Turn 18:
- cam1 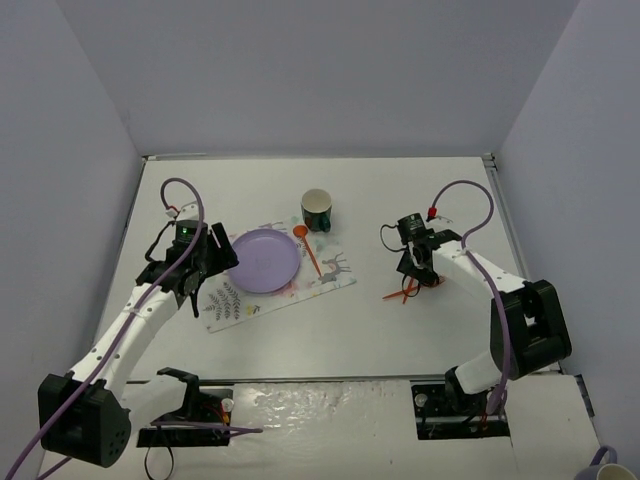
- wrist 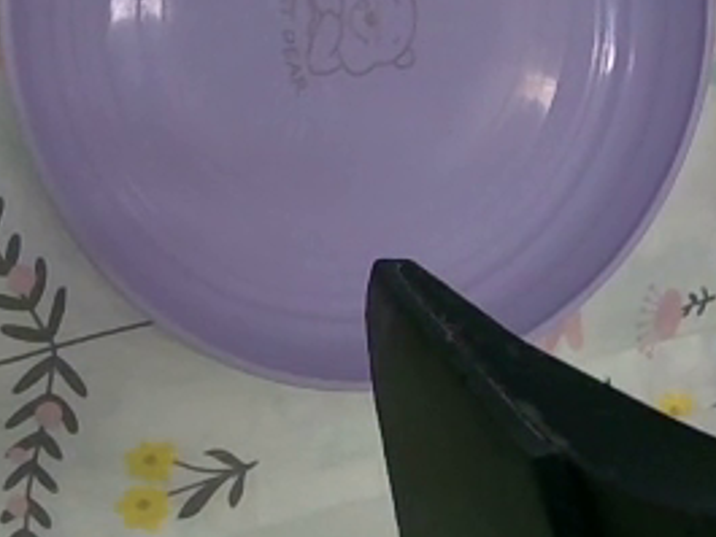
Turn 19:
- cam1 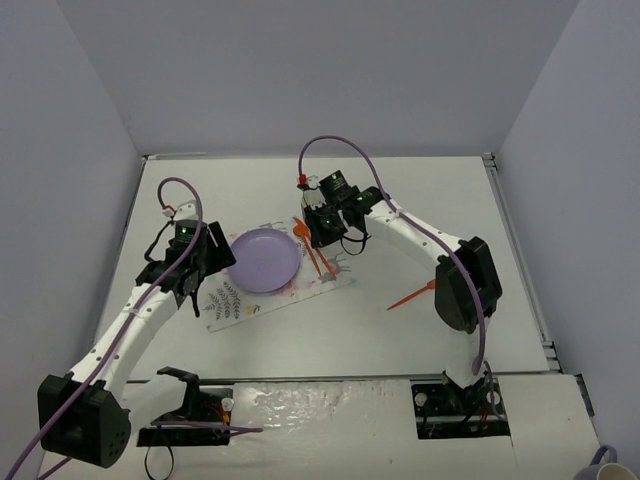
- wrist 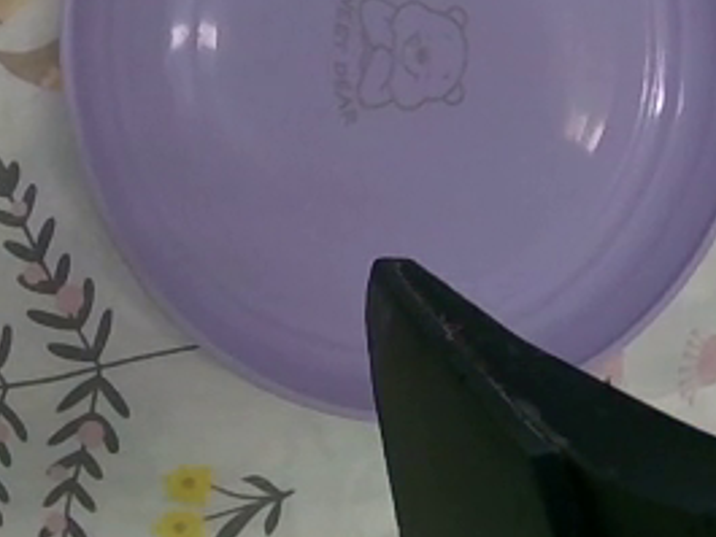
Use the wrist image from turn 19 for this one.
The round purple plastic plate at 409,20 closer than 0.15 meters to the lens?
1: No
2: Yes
1: No
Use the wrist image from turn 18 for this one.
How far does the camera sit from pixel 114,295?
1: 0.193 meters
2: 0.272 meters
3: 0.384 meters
2: 0.272 meters
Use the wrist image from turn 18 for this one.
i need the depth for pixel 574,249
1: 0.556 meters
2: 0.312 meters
2: 0.312 meters
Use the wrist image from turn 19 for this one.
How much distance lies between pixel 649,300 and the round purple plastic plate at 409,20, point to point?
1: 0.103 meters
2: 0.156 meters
1: 0.103 meters
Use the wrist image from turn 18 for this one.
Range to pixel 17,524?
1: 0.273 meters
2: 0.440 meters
1: 0.273 meters
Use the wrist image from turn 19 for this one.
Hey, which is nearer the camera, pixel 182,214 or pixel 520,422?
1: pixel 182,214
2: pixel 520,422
2: pixel 520,422
